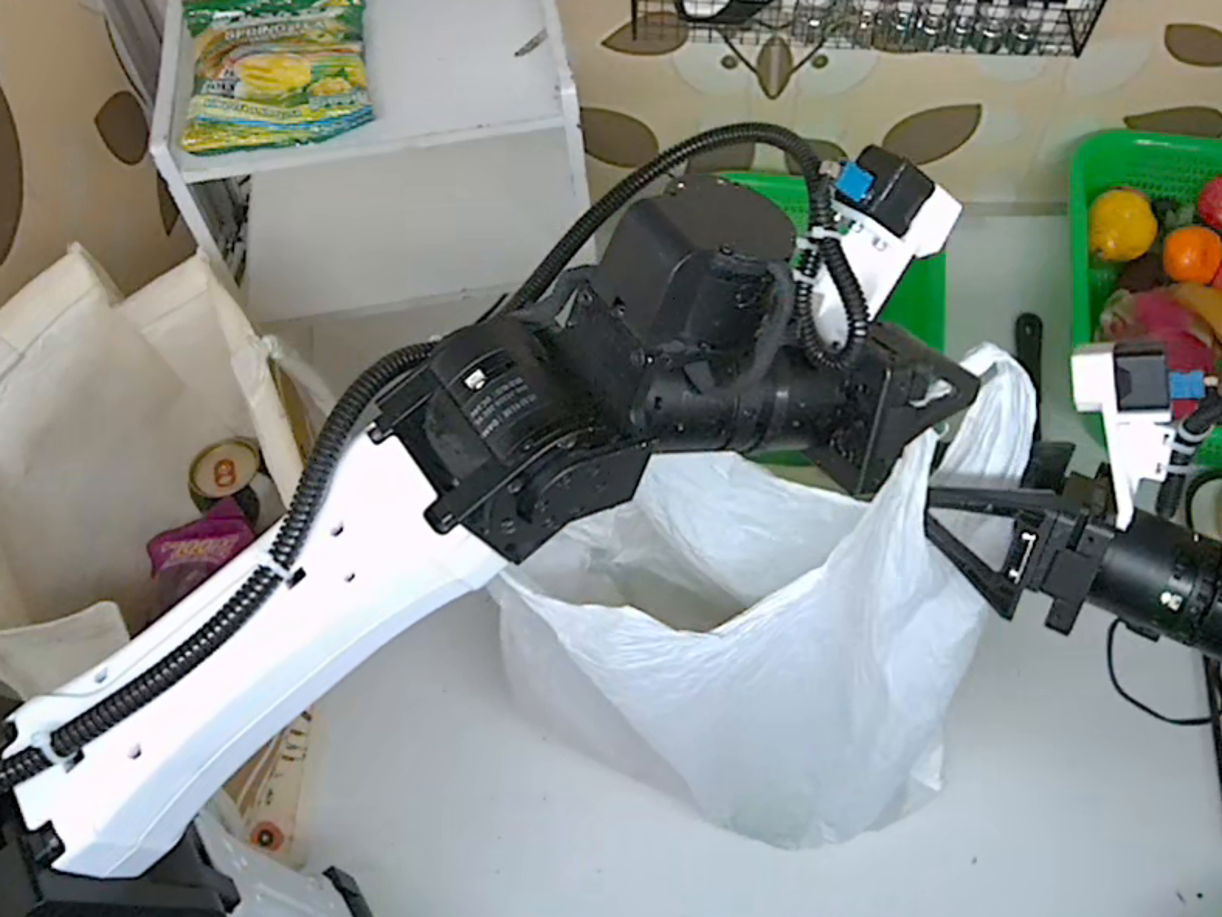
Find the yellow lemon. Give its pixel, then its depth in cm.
(1123, 224), 109.6 cm
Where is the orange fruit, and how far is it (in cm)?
(1193, 253), 110.6 cm
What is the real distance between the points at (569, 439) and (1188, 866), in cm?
64.0
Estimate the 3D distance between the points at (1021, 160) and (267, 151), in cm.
76.2
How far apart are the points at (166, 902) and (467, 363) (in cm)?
23.2
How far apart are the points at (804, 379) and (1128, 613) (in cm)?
22.6
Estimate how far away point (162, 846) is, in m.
0.42
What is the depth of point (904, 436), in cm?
55.1
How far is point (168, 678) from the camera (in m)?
0.40
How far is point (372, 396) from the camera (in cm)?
44.0
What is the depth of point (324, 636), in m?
0.41
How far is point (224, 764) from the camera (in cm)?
42.0
